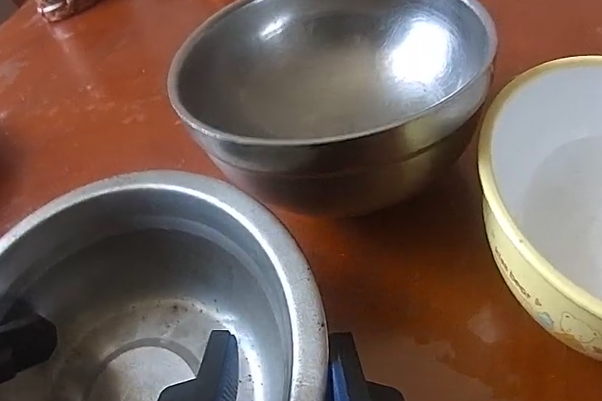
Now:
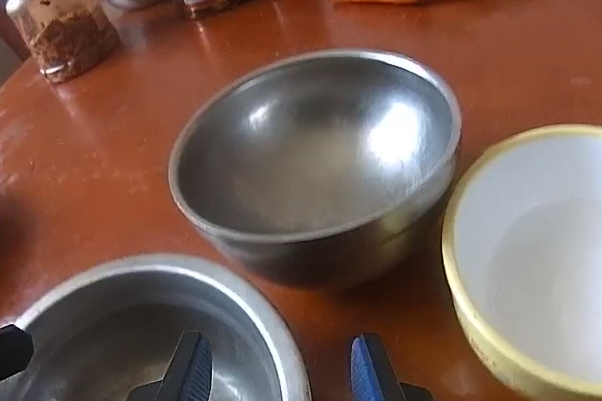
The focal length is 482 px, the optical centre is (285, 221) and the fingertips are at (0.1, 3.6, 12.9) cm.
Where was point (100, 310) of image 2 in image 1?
[85, 237]
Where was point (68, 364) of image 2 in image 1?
[46, 295]
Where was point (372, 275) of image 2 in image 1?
[394, 199]
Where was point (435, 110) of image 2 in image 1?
[464, 28]
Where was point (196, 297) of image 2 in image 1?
[194, 220]
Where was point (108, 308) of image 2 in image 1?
[94, 235]
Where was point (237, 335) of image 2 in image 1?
[238, 264]
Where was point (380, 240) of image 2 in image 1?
[405, 155]
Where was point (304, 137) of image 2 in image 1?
[319, 52]
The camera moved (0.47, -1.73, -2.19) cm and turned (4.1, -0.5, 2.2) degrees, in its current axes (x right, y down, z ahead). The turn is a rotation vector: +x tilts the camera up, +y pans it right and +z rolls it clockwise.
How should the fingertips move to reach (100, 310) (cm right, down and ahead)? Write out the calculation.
In image 1: (85, 237)
Lens distortion: too large to triangulate
Estimated depth ≈ 19.5 cm
Right of the camera ≈ -8.0 cm
Down from the camera ≈ 3.8 cm
From the fingertips = (right, down, depth) - fingertips = (-8.0, 3.8, 19.5) - (0.1, 3.6, 12.9) = (-8.1, 0.2, 6.6) cm
Between the fingers? no
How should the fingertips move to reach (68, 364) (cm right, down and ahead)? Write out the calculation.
In image 1: (46, 295)
Lens distortion: too large to triangulate
Estimated depth ≈ 19.1 cm
Right of the camera ≈ -9.6 cm
Down from the camera ≈ 6.3 cm
From the fingertips = (right, down, depth) - fingertips = (-9.6, 6.3, 19.1) - (0.1, 3.6, 12.9) = (-9.7, 2.7, 6.2) cm
Between the fingers? no
